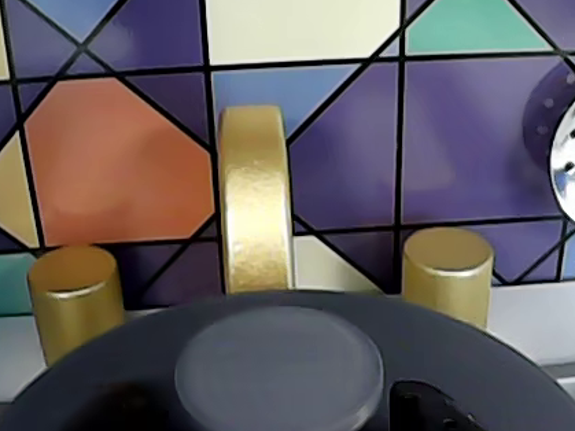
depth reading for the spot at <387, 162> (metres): 0.296
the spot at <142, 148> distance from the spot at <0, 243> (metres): 0.058
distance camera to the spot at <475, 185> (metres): 0.304
